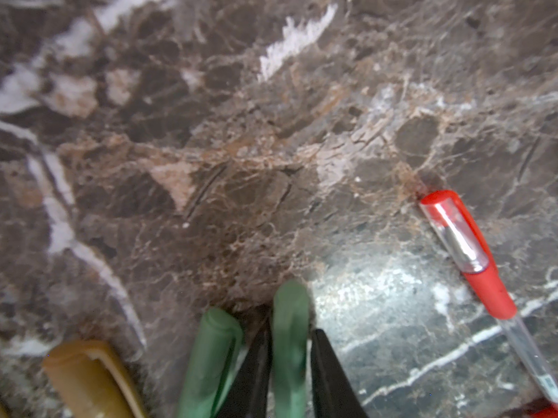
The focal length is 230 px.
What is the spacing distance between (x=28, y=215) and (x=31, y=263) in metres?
0.016

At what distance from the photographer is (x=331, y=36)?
7.2 centimetres

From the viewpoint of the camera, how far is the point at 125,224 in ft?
0.267

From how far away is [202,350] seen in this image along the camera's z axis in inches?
3.29

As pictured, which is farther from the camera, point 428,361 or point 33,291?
point 428,361

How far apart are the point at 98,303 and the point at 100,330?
11 millimetres

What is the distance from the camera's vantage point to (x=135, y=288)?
87mm

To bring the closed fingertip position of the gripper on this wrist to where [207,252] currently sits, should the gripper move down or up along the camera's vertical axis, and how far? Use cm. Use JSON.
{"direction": "up", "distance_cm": 3.6}

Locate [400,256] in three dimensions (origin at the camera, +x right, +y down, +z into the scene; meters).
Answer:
(0.050, 0.018, 0.094)

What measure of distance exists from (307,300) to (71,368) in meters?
0.081

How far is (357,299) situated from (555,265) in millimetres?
96

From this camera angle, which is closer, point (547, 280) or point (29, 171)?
point (29, 171)

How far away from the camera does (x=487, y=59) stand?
0.252 ft

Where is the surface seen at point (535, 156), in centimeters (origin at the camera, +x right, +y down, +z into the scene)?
(10.2, -2.0, 8.7)

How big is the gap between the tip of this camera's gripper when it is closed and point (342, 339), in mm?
24

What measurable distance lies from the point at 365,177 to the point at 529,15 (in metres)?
0.073

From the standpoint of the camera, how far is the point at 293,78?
0.074m

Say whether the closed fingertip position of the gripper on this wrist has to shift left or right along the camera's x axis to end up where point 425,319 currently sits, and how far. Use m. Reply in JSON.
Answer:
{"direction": "right", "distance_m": 0.061}

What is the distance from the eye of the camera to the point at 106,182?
0.254 ft

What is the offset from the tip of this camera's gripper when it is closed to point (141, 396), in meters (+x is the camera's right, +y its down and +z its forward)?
(-0.061, 0.022, 0.004)

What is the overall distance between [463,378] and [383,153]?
4.69 inches

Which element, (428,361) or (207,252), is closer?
(207,252)

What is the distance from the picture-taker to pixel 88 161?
76 mm

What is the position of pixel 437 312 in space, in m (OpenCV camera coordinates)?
(0.072, 0.044, 0.103)

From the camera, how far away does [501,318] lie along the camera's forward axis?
97 millimetres
